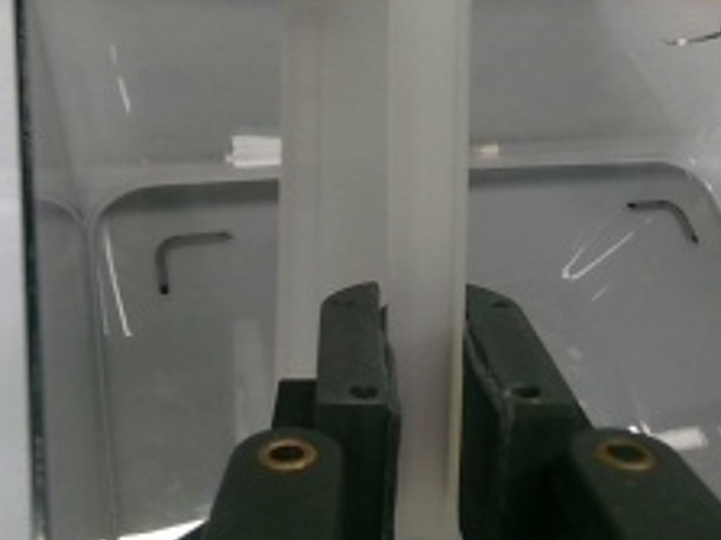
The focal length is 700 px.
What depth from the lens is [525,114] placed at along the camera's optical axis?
246mm

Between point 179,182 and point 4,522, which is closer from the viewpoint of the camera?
point 4,522

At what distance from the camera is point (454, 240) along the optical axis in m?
0.090

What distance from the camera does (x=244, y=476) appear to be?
0.068m

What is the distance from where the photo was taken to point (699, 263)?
253 mm

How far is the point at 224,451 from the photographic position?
179 millimetres

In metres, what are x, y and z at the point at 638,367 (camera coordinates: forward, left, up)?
(0.224, -0.089, -0.031)

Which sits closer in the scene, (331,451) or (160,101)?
(331,451)

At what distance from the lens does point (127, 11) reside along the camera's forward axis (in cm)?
24.5

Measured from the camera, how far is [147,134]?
223mm

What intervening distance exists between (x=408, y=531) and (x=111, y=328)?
0.423 ft

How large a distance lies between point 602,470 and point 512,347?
22mm

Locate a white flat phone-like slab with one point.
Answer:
[386, 160]

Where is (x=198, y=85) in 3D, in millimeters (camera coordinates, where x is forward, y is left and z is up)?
(237, 54, 62)

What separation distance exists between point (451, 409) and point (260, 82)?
7.15 inches

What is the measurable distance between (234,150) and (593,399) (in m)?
0.137

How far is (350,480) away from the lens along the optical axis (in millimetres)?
77

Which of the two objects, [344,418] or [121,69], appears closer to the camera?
[344,418]
